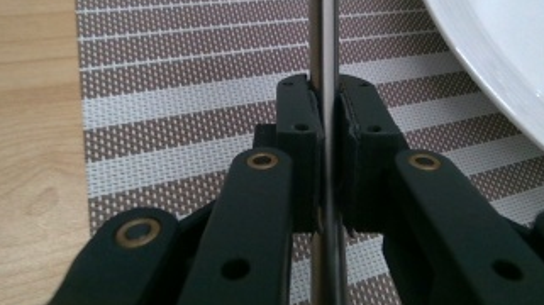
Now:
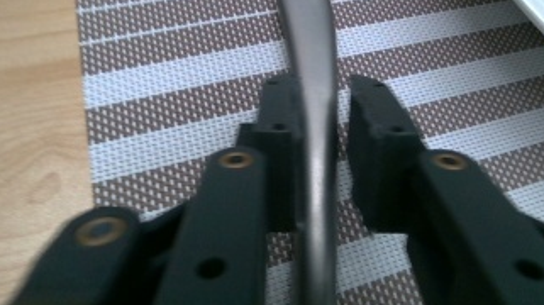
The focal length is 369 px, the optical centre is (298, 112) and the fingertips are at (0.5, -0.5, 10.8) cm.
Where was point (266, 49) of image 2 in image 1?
[249, 83]
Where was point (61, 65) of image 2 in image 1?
[62, 88]
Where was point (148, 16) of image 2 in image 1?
[144, 47]
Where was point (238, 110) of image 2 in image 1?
[223, 137]
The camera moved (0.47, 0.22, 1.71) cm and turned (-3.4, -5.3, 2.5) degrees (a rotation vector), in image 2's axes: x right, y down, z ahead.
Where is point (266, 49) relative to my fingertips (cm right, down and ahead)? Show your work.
Match in image 1: (249, 83)
Lens distortion: small
Without the rotation = (249, 83) rotated by (3.4, 5.3, -2.5) degrees = (282, 63)
Shift in x = 282 - 266 = 16 px
Pixels from centre = 282 - 298 = -16 px
Depth = (focal length * move right - pixels from centre * move ahead) / shift = (369 * 0.47 - (-16) * 1.71) / 16 = (173.43 - (-27.36)) / 16 = 200.79 / 16 = 12.5 cm
Right of the camera = (x - centre x) * depth / focal length = (266 - 298) * 12.5 / 369 = -1.1 cm
Down from the camera = (y - centre y) * depth / focal length = (49 - 112) * 12.5 / 369 = -2.1 cm
From the fingertips = (right, down, depth) - fingertips = (-1.1, -2.1, 12.5) - (0.5, -0.5, 10.8) = (-1.6, -1.6, 1.7) cm
Between the fingers? no
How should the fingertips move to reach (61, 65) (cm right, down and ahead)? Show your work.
Match in image 1: (62, 88)
Lens distortion: small
Without the rotation = (62, 88) rotated by (3.4, 5.3, -2.5) degrees = (105, 77)
Shift in x = 105 - 61 = 44 px
Pixels from centre = 105 - 298 = -193 px
Depth = (focal length * move right - pixels from centre * move ahead) / shift = (369 * 0.47 - (-193) * 1.71) / 44 = (173.43 - (-330.03)) / 44 = 503.46 / 44 = 11.4 cm
Right of the camera = (x - centre x) * depth / focal length = (61 - 298) * 11.4 / 369 = -7.3 cm
Down from the camera = (y - centre y) * depth / focal length = (65 - 112) * 11.4 / 369 = -1.5 cm
From the fingertips = (right, down, depth) - fingertips = (-7.3, -1.5, 11.4) - (0.5, -0.5, 10.8) = (-7.8, -1.0, 0.6) cm
Between the fingers? no
